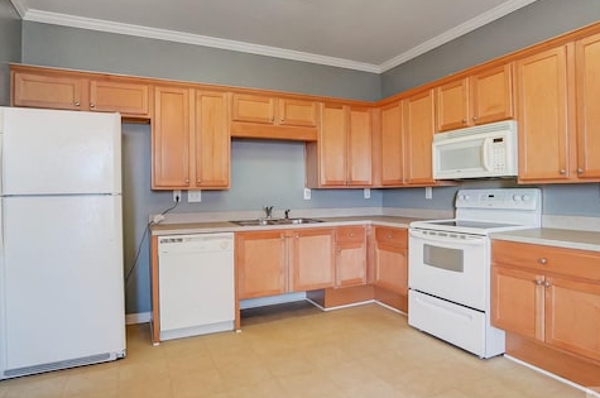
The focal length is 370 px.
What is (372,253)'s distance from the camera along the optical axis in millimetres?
3778

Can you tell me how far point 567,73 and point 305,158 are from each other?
2.51 meters

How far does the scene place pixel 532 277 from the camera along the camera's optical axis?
229 cm

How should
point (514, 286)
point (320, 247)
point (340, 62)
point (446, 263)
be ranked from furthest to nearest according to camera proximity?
point (340, 62), point (320, 247), point (446, 263), point (514, 286)

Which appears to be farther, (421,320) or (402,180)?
(402,180)

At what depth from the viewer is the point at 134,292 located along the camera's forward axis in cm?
348

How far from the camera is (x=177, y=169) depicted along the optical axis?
330cm

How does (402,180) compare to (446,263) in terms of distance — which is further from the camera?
(402,180)

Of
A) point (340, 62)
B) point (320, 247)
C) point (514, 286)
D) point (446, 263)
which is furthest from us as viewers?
point (340, 62)

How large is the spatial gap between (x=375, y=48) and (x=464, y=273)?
2.59 meters

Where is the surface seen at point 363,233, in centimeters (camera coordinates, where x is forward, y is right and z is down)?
(376, 65, 35)

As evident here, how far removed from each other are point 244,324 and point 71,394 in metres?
1.44

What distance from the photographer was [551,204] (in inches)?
106

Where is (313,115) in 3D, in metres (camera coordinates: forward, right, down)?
(3.83, 0.15, -0.87)

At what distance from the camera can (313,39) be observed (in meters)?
3.74

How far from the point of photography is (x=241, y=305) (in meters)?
3.85

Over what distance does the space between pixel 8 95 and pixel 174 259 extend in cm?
171

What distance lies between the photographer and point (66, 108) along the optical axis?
298 centimetres

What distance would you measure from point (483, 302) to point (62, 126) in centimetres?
312

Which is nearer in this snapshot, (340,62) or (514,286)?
(514,286)

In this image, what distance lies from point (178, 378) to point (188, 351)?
0.41m

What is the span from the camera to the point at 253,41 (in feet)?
12.3

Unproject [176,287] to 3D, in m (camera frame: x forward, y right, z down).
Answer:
(3.02, -0.99, 0.71)
